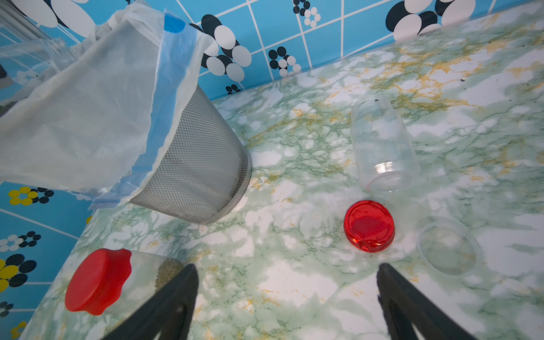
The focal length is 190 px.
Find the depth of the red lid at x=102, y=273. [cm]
23.0 centimeters
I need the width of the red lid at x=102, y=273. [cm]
6.7 centimeters
